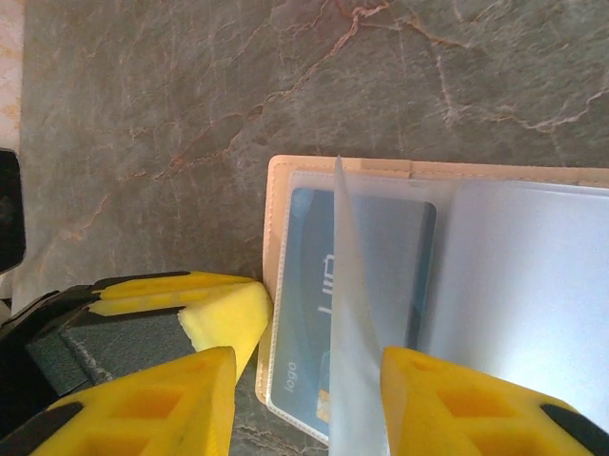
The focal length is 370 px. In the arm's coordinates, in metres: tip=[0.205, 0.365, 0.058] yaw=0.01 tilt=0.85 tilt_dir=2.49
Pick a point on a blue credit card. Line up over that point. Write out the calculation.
Blue credit card: pixel (394, 227)
Going straight down, the gripper lands at: (372, 339)
Error right in the picture ≈ 0.007 m
Error up in the picture ≈ 0.035 m
Picture right, in the arm's axes = (cos(yaw), sin(yaw)) = (cos(0.01), sin(0.01)) = (1.000, 0.010)
Picture up, in the arm's axes = (-sin(yaw), cos(yaw)) = (-0.010, 1.000)
Move = error right · picture right + error up · picture up = 0.007 · (1.000, 0.010) + 0.035 · (-0.010, 1.000) = (0.007, 0.035) m
New position = tip + move = (0.205, 0.365) + (0.007, 0.035) = (0.212, 0.400) m
Length of the move = √(0.007² + 0.035²) = 0.036 m
Lined up to begin with (within 0.02 m)? 0.036 ≥ 0.02, so no
